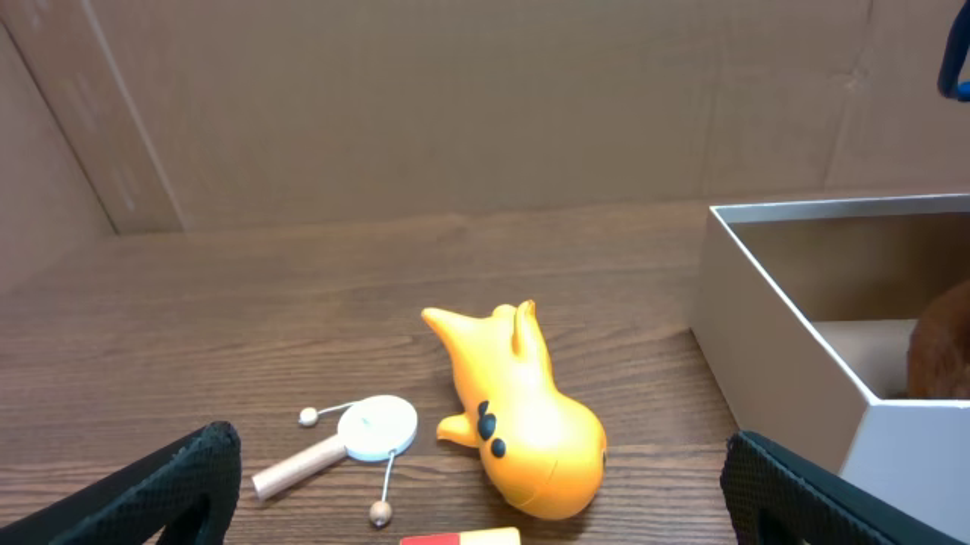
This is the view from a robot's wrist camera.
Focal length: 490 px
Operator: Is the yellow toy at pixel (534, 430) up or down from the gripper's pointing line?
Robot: down
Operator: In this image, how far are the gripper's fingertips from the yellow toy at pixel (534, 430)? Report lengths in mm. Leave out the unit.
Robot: 149
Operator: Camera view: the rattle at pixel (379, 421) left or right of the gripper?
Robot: left
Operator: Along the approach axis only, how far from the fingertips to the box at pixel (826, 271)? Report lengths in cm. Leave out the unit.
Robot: 24.5
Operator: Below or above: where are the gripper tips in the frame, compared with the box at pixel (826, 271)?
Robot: below
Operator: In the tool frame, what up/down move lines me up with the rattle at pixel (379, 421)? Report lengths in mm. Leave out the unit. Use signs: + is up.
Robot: -149
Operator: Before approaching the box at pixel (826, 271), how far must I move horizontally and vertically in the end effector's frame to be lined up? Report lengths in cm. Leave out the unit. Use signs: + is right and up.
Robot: (24.4, -8.0)
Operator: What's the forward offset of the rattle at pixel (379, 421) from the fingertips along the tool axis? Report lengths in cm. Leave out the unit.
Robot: 16.8
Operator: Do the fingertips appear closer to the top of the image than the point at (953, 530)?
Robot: yes
